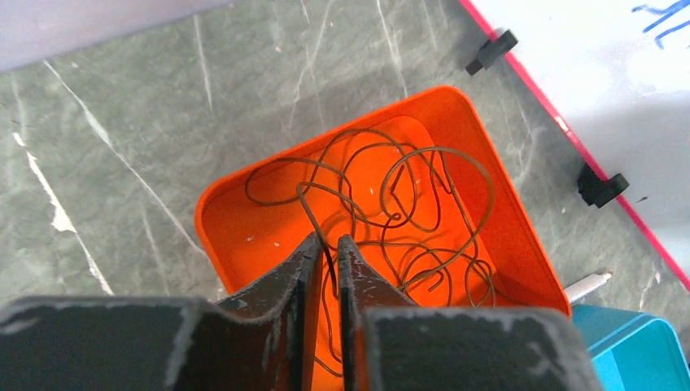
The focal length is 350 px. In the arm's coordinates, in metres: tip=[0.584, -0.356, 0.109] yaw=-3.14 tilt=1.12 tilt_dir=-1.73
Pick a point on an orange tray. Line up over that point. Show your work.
Orange tray: pixel (250, 232)
Spot straight below the gripper: (290, 250)
Offset right in the image ≈ -0.027 m
Offset up in the image ≈ 0.010 m
Image right, in the arm's axes = (cos(yaw), sin(yaw)) = (cos(-3.14), sin(-3.14)) = (-1.000, -0.002)
Image up, in the arm's axes = (-sin(yaw), cos(yaw)) = (0.002, -1.000)
Move = offset right · image right + offset up · image up = -0.027 · (-1.000, -0.002) + 0.010 · (0.002, -1.000) = (0.027, -0.010) m
Goal = tip + move = (0.584, -0.356) + (0.027, -0.010) = (0.611, -0.366) m
Length of the move = √(0.027² + (-0.010)²) = 0.029 m
Already lined up (within 0.02 m)? 0.029 ≥ 0.02, so no
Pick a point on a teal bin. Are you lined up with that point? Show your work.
Teal bin: pixel (645, 350)
Spot straight below the gripper: (290, 250)
Offset right in the image ≈ 0.283 m
Offset up in the image ≈ -0.073 m
Image right, in the arm's axes = (cos(yaw), sin(yaw)) = (cos(-3.14), sin(-3.14)) = (-1.000, -0.002)
Image up, in the arm's axes = (-sin(yaw), cos(yaw)) = (0.002, -1.000)
Move = offset right · image right + offset up · image up = 0.283 · (-1.000, -0.002) + (-0.073) · (0.002, -1.000) = (-0.283, 0.072) m
Goal = tip + move = (0.584, -0.356) + (-0.283, 0.072) = (0.301, -0.284) m
Length of the move = √((-0.283)² + 0.072²) = 0.292 m
Lined up (within 0.02 m)? 0.292 ≥ 0.02, so no
